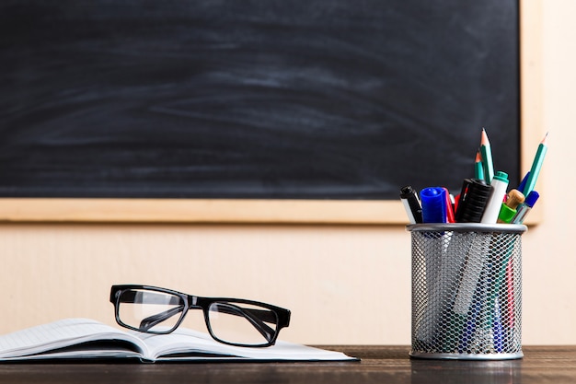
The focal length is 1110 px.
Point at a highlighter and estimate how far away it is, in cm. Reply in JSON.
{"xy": [495, 198], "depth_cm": 81.9}
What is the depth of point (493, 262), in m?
0.818
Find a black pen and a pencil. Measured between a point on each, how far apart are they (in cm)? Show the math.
Black pen: at (411, 204), depth: about 84.5 cm
Pencil: at (535, 166), depth: about 85.5 cm
Difference in the image plane: about 10.1 cm
Depth difference = 85.5 - 84.5 = 1.0 cm
Distance = sqrt(difference in the image plane^2 + depth difference^2) = sqrt(10.1^2 + 1.0^2) = 10.1 cm
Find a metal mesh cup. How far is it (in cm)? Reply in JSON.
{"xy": [466, 291], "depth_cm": 81.3}
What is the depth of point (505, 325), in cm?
81.4
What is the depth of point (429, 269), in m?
0.833
